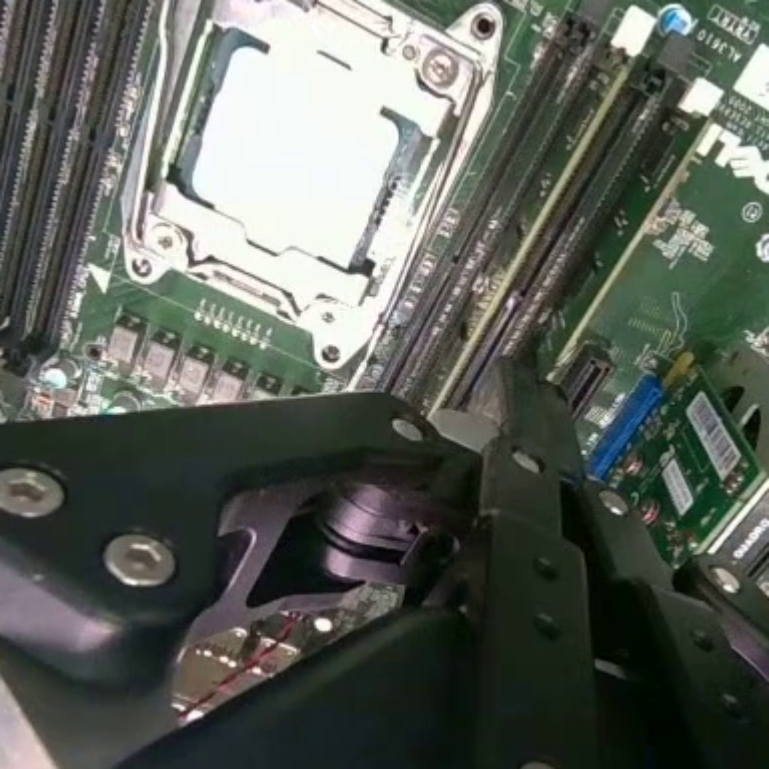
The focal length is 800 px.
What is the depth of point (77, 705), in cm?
6.6
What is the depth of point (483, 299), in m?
0.218
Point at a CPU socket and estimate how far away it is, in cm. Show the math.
Pixel: (315, 117)
Edges: (141, 131), (445, 194)
Apparent size = sqrt((445 - 141)^2 + (194 - 131)^2) = 310 px
Physical size ≈ 7.7 cm
Distance from the camera = focal length * physical size / apparent size = 800 * 7.7 / 310 = 19.9 cm
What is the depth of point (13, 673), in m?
0.065
